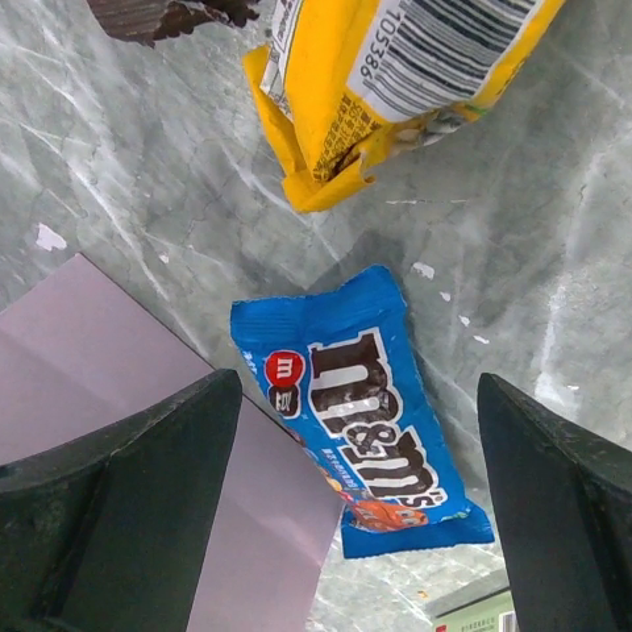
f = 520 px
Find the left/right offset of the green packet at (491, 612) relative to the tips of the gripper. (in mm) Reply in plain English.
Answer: Something like 59 mm right.
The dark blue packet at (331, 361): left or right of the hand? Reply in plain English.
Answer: Hmm, left.
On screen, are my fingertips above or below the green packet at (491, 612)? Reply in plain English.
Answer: In the shot, the fingertips are above the green packet at (491, 612).
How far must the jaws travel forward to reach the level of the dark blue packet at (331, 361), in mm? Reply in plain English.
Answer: Close to 8 mm.
